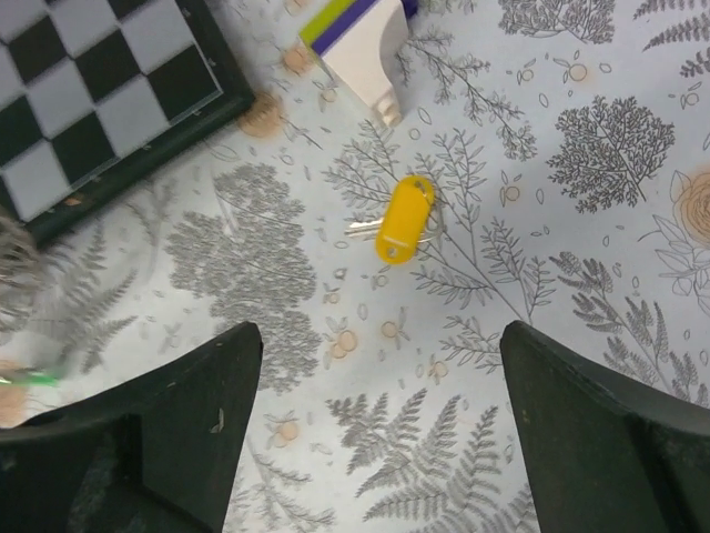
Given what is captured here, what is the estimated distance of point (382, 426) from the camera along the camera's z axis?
0.256 m

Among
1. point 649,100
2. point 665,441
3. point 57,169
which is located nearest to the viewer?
point 665,441

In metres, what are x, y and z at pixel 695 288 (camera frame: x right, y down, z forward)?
(0.168, 0.011, 0.225)

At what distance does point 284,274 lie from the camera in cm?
27.5

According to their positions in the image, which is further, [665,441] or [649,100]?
[649,100]

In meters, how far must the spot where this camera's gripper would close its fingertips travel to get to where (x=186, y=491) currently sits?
0.072

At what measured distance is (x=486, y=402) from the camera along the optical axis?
0.244m

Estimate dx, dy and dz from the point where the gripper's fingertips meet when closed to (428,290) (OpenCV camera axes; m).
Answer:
(0.032, -0.007, 0.106)

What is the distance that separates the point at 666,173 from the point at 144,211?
292 mm

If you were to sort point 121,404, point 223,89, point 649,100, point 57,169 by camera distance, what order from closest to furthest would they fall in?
1. point 121,404
2. point 649,100
3. point 223,89
4. point 57,169

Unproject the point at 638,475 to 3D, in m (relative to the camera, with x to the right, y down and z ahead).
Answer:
(0.041, 0.031, 0.067)

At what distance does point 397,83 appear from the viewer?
26.8 centimetres

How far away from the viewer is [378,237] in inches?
10.24

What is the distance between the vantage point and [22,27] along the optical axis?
30.3cm

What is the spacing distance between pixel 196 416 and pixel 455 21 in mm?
249

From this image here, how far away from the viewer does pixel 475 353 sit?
24.7 centimetres

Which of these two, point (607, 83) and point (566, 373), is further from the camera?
point (607, 83)

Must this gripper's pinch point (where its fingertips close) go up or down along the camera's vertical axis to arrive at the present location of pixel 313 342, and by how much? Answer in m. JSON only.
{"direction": "down", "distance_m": 0.022}

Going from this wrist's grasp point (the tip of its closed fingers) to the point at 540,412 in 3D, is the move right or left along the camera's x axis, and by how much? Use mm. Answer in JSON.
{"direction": "right", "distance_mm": 36}

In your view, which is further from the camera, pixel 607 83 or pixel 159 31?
pixel 159 31

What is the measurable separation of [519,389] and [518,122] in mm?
170

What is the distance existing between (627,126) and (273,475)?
266 millimetres

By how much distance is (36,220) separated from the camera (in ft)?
0.955

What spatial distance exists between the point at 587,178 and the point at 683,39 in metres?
0.086

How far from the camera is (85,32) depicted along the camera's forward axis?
293 millimetres

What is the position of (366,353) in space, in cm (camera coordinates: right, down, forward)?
(0.7, 4.7, 26.1)

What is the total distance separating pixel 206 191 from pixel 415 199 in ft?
0.411
